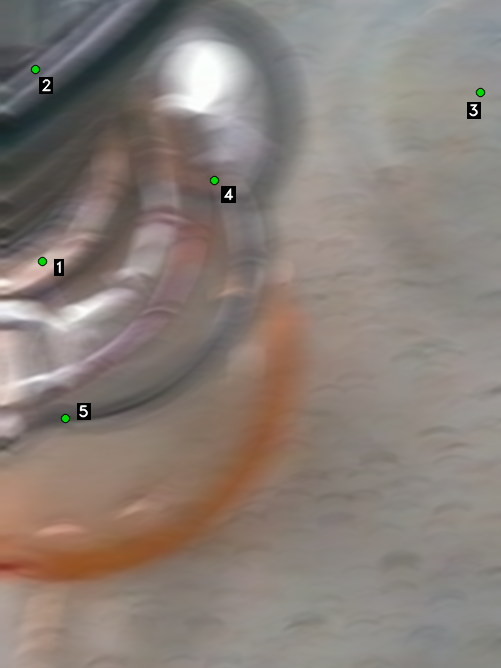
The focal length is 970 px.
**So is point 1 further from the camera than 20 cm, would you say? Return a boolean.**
false

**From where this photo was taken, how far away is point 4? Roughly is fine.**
15 cm

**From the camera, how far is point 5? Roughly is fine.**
15 cm

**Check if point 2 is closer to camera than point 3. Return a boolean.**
true

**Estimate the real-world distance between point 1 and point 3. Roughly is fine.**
16 cm

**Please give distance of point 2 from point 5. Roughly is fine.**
9 cm

